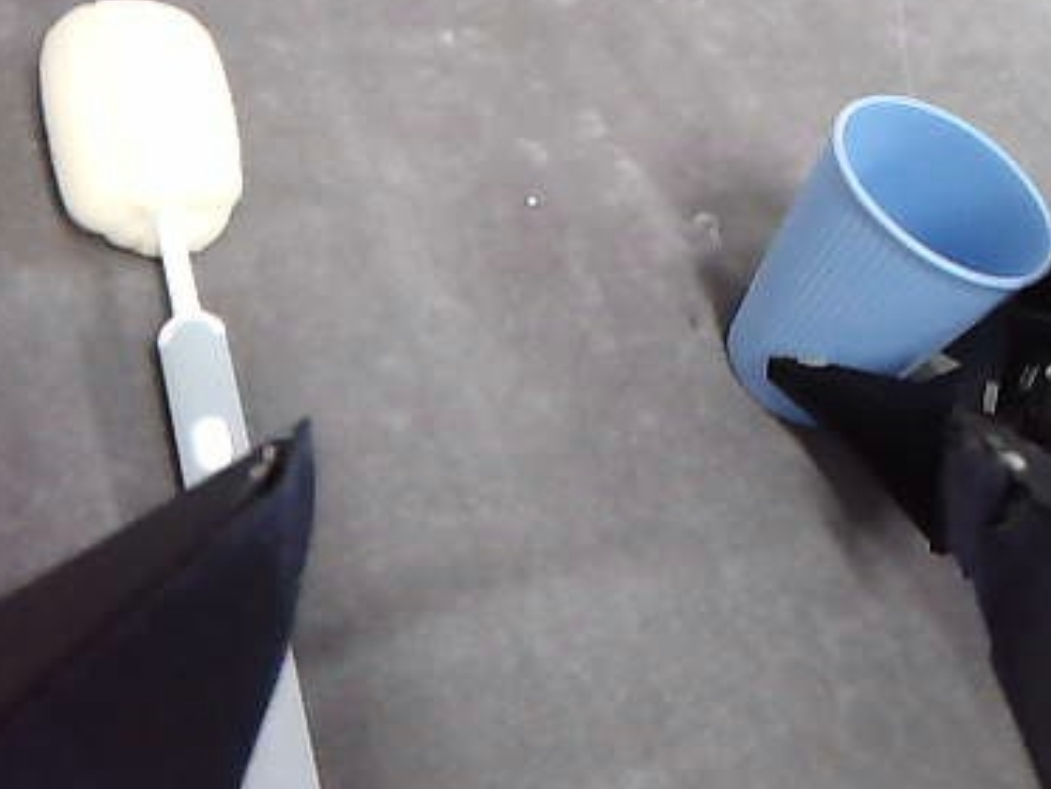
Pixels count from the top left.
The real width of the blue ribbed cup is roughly 3 inches.
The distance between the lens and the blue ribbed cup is 16 inches.
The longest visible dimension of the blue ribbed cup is 5 inches.
